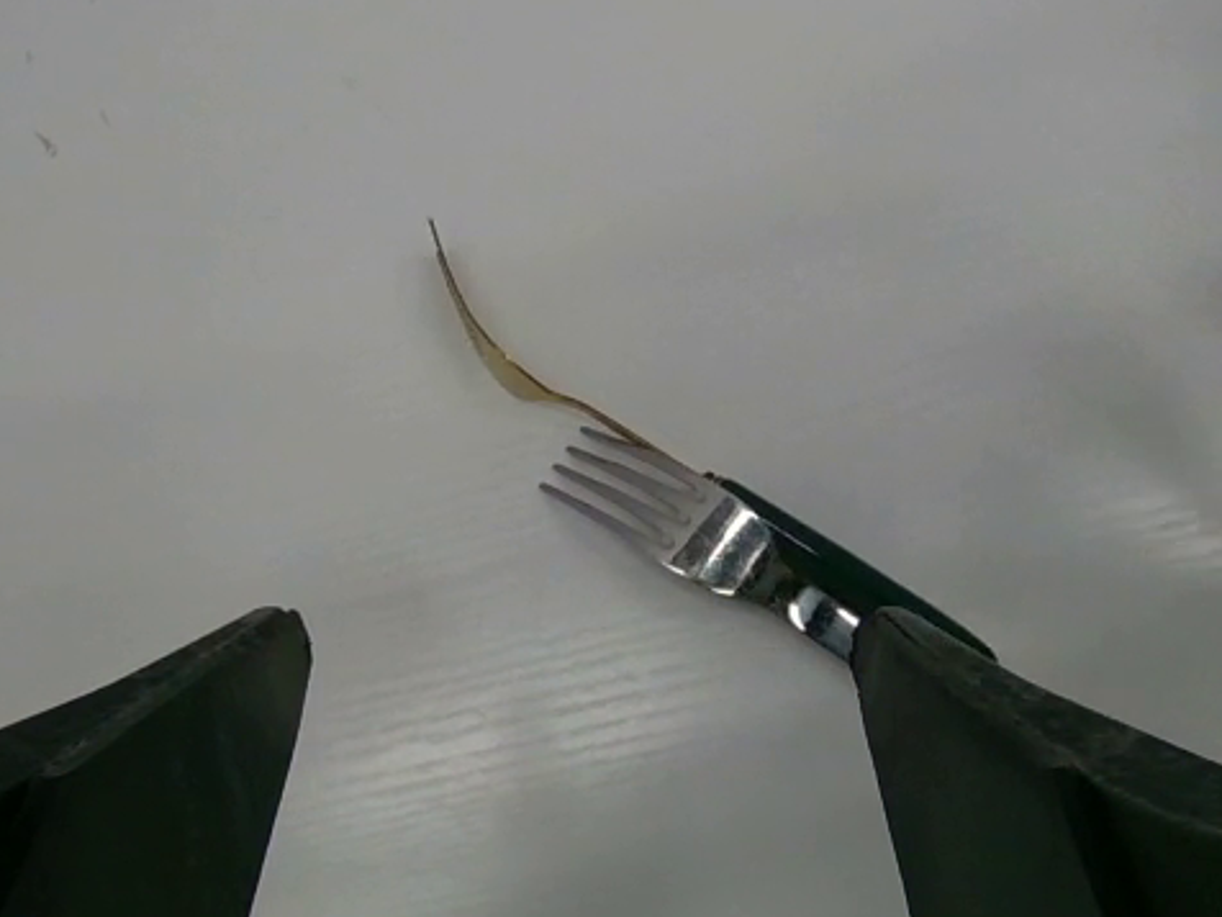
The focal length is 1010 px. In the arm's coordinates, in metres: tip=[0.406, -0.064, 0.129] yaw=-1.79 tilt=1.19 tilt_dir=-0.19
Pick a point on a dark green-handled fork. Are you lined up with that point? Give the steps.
Dark green-handled fork: at (689, 517)
Spot straight below the gripper: (628, 710)
Error right in the image ≈ 0.017 m
Error up in the image ≈ 0.050 m
Image right, in the arm's axes = (cos(yaw), sin(yaw)) = (cos(-1.79), sin(-1.79)) = (-0.217, -0.976)
Image up, in the arm's axes = (-sin(yaw), cos(yaw)) = (0.976, -0.217)
Move = error right × image right + error up × image up = 0.017 × (-0.217, -0.976) + 0.050 × (0.976, -0.217) = (0.045, -0.027) m
Goal = tip + move = (0.406, -0.064) + (0.045, -0.027) = (0.451, -0.091) m
Distance to move = √(0.045² + (-0.027)²) = 0.052 m
Lined up (within 0.02 m)? 0.052 ≥ 0.02, so no
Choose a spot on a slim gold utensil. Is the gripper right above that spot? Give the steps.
Slim gold utensil: at (512, 376)
Spot straight below the gripper: (628, 710)
Error right in the image ≈ -0.031 m
Error up in the image ≈ 0.092 m
Image right, in the arm's axes = (cos(yaw), sin(yaw)) = (cos(-1.79), sin(-1.79)) = (-0.217, -0.976)
Image up, in the arm's axes = (-sin(yaw), cos(yaw)) = (0.976, -0.217)
Move = error right × image right + error up × image up = -0.031 × (-0.217, -0.976) + 0.092 × (0.976, -0.217) = (0.097, 0.010) m
Goal = tip + move = (0.406, -0.064) + (0.097, 0.010) = (0.503, -0.054) m
Distance to move = √(0.097² + 0.010²) = 0.098 m
Lined up (within 0.02 m)? 0.098 ≥ 0.02, so no
